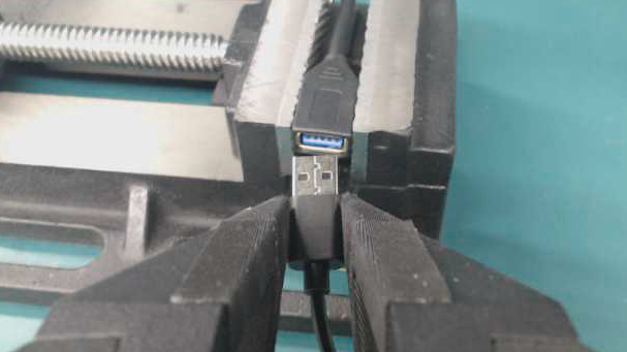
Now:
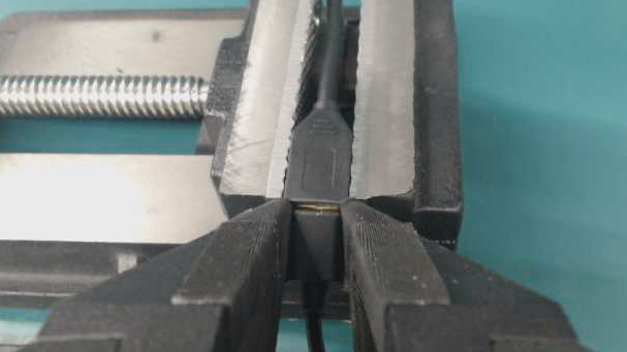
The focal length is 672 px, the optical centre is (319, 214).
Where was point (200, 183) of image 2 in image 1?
[214, 129]
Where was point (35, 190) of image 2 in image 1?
[58, 125]
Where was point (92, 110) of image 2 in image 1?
[118, 59]
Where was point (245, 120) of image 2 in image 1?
[261, 64]
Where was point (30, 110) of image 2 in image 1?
[60, 56]
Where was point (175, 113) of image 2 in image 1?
[194, 66]
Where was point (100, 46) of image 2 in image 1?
[128, 13]
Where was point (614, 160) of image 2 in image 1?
[595, 149]
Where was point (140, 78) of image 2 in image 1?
[166, 33]
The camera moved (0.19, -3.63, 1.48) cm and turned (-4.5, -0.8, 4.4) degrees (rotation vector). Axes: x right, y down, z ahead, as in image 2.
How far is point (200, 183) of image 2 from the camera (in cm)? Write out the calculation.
Match in image 1: (214, 129)
Lens distortion: small
With the camera's turn undone = (214, 129) rotated by (4.5, 0.8, -4.4) degrees = (214, 83)
Parallax in y = 83 − 183 = -100 px
Pixels from centre = 83 − 214 = -131 px
Depth = (focal length × move down − pixels from centre × move ahead) / parallax = (672 × (-3.63) − (-131) × 1.48) / (-100) = (-2439.36 − (-193.88)) / (-100) = -2245.48 / (-100) = 22.5 cm
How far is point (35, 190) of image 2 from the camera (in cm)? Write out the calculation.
Match in image 1: (58, 125)
Lens distortion: small
With the camera's turn undone = (58, 125) rotated by (4.5, 0.8, -4.4) degrees = (57, 92)
Parallax in y = 92 − 190 = -98 px
Pixels from centre = 92 − 214 = -122 px
Depth = (focal length × move down − pixels from centre × move ahead) / parallax = (672 × (-3.63) − (-122) × 1.48) / (-98) = (-2439.36 − (-180.56)) / (-98) = -2258.8 / (-98) = 23.0 cm
